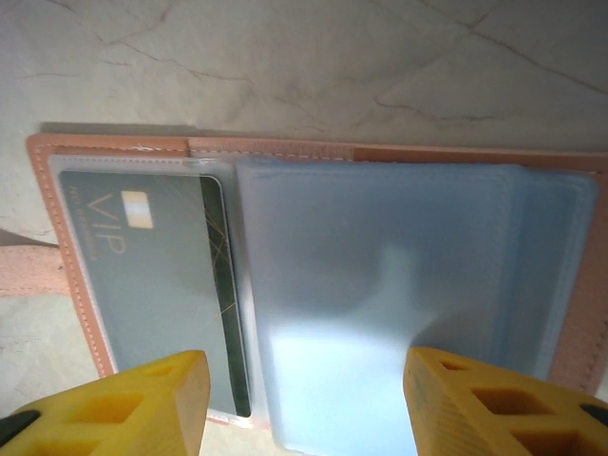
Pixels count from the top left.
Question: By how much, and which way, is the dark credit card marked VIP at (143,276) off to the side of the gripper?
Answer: The off-center distance of the dark credit card marked VIP at (143,276) from the gripper centerline is 5.0 cm to the left.

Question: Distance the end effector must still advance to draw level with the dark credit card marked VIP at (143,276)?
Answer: For the fingertips to be even with the dark credit card marked VIP at (143,276), the arm must advance 2.9 cm.

